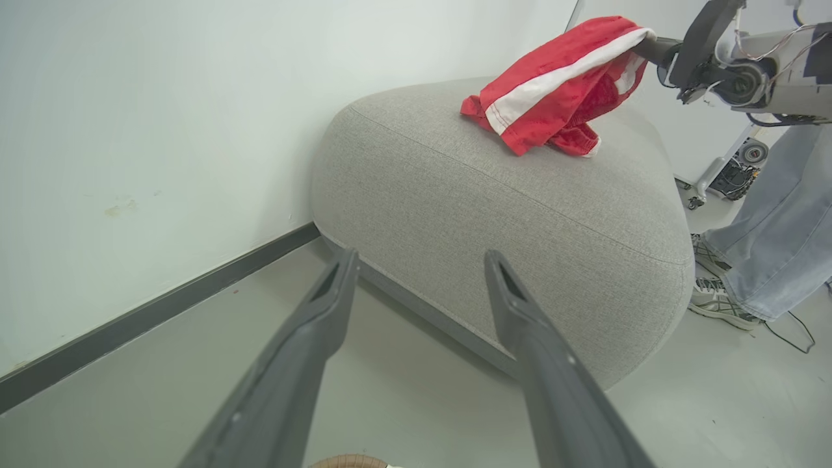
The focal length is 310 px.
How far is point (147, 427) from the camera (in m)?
0.368
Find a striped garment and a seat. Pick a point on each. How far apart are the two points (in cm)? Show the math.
Striped garment: pixel (553, 98), depth ≈ 37.5 cm
Seat: pixel (507, 215), depth ≈ 38.2 cm
Gap across the image ≈ 15.2 cm
Depth gap = 38.2 − 37.5 = 0.7 cm
Total distance = √(gap across the image² + depth gap²) = √(15.2² + 0.7²) = 15.2 cm
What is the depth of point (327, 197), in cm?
50.4
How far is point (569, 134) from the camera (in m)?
0.435
